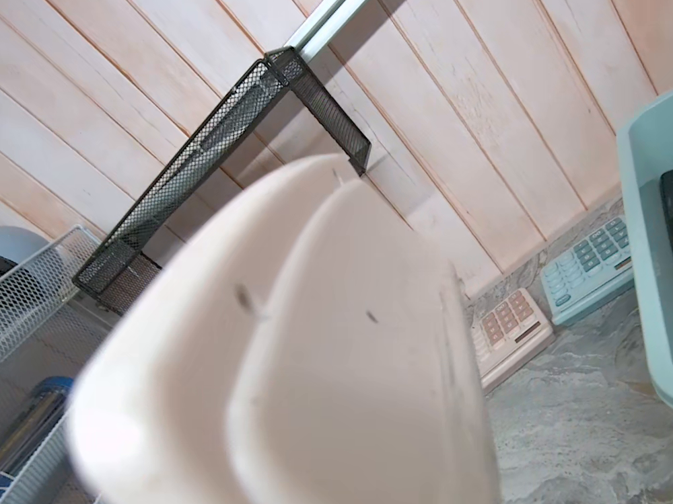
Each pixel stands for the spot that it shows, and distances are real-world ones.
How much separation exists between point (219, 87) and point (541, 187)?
0.427 metres

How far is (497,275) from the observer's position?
2.139ft

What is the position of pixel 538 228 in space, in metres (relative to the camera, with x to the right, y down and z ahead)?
(0.292, -0.032, 0.617)

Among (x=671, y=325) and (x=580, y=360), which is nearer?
(x=671, y=325)

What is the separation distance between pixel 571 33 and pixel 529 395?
15.85 inches

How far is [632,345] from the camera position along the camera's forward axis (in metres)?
0.367

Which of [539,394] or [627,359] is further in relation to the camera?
[539,394]

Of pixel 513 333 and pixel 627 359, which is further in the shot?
pixel 513 333

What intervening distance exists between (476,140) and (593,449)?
390 millimetres

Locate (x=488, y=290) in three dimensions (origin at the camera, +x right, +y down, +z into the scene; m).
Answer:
(0.215, 0.051, 0.607)

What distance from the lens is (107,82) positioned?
627mm

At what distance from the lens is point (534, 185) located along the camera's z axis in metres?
0.596

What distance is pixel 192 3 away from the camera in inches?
22.79

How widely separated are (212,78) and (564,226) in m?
0.477

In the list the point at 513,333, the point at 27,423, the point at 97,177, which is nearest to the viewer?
the point at 513,333

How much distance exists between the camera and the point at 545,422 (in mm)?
390

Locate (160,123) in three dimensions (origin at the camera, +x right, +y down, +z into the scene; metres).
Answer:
(-0.207, -0.144, 0.636)

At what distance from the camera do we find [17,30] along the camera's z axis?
61.6cm

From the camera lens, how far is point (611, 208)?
0.517 meters

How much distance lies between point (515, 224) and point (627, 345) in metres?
0.276

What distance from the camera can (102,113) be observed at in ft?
2.107

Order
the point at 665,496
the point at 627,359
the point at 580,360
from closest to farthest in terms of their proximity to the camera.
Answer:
1. the point at 665,496
2. the point at 627,359
3. the point at 580,360

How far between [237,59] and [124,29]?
0.124 metres
